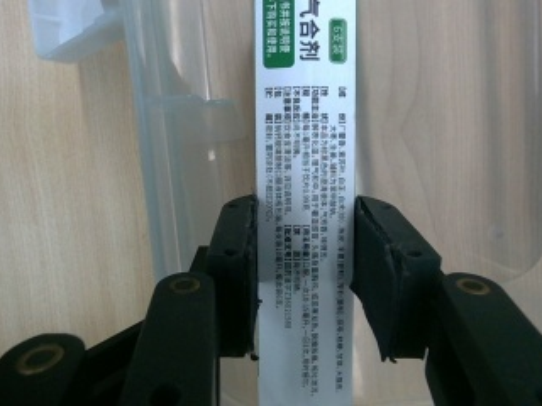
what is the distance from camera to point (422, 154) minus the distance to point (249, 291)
11.8 cm

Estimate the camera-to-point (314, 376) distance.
9.9 cm

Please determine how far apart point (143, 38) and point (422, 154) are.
15.8 cm

